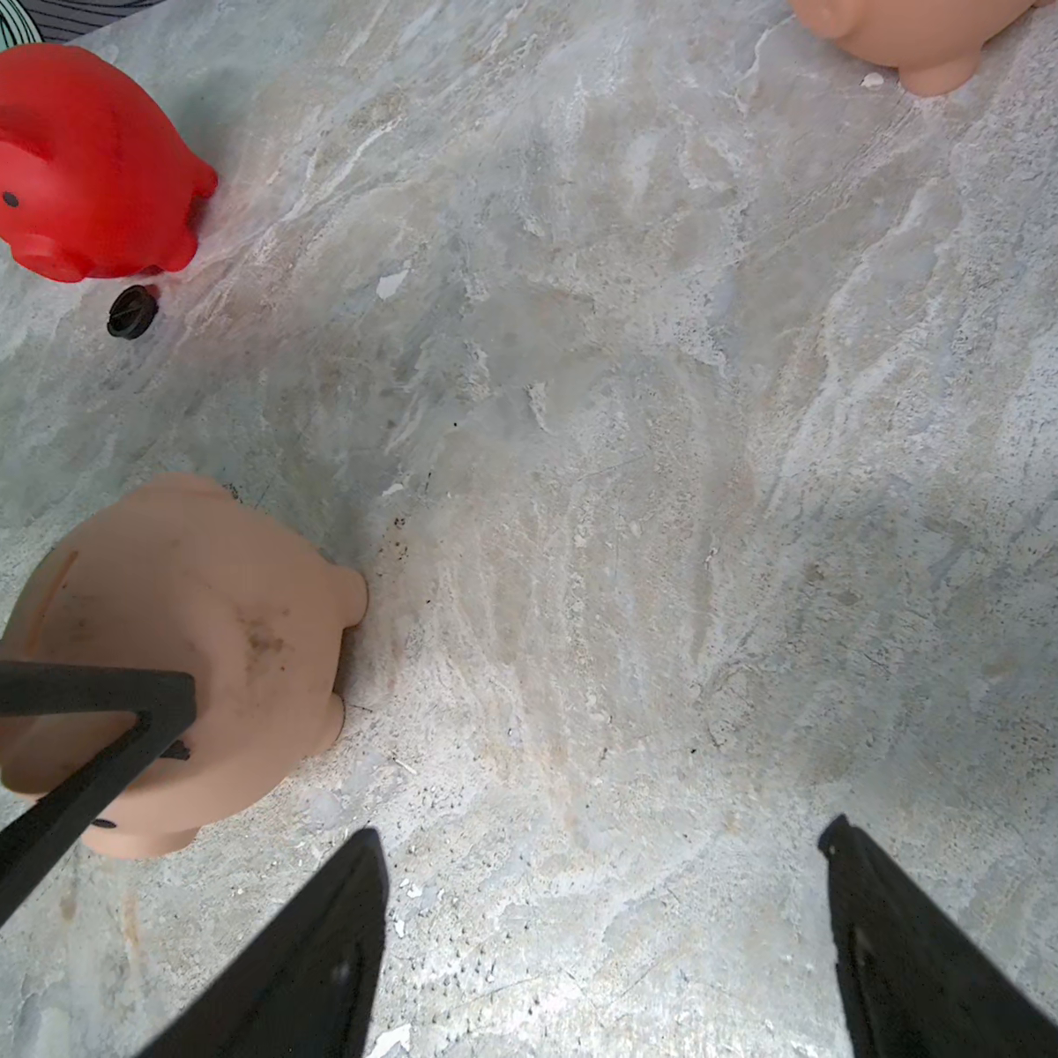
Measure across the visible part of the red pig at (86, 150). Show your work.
Real size ≈ 11.1 cm
Edges: (0, 236), (145, 92)
Size in the image = √((145 - 0)² + (236 - 92)²) = 204 px
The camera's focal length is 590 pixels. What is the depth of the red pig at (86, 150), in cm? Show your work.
Depth = focal length × real size / size in the image = 590 × 11.1 / 204 = 32.1 cm
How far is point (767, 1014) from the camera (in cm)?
18.6
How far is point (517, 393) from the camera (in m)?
0.280
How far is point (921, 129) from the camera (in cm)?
25.6
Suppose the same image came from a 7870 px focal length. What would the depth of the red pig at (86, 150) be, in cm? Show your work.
Depth = focal length × real size / size in the image = 7870 × 11.1 / 204 = 428.2 cm
